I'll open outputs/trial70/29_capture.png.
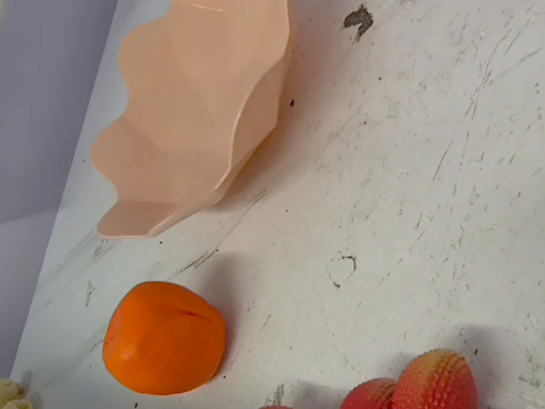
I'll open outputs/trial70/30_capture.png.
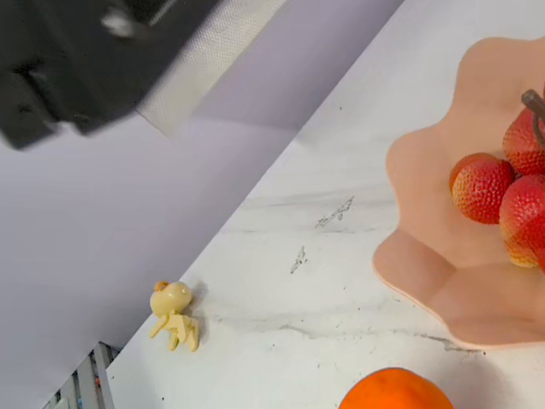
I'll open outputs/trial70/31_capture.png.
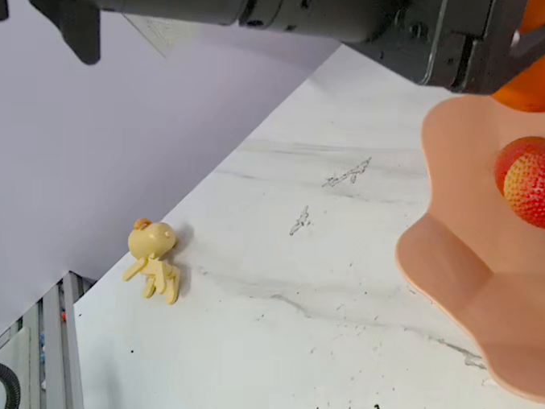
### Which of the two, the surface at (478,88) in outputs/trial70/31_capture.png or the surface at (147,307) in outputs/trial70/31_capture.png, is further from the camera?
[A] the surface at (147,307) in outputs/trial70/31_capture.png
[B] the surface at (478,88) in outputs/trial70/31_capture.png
A

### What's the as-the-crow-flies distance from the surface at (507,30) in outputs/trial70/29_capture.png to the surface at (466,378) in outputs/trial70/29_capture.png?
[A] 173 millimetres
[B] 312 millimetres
A

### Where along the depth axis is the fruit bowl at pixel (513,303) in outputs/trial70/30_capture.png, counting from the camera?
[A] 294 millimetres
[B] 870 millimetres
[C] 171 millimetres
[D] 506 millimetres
A

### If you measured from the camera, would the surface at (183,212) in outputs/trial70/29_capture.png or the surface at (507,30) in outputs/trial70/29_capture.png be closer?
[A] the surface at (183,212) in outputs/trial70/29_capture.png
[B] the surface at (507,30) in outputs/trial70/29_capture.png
B

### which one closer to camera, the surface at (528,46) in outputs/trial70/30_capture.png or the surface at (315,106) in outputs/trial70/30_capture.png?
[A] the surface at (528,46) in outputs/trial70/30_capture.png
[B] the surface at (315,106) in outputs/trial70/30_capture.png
A

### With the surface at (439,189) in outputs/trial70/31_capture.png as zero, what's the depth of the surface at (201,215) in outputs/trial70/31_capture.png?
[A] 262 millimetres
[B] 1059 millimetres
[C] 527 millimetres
A

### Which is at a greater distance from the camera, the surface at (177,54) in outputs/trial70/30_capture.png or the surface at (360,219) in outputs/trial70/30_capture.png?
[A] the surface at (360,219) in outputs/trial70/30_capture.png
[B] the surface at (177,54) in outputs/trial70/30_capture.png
A

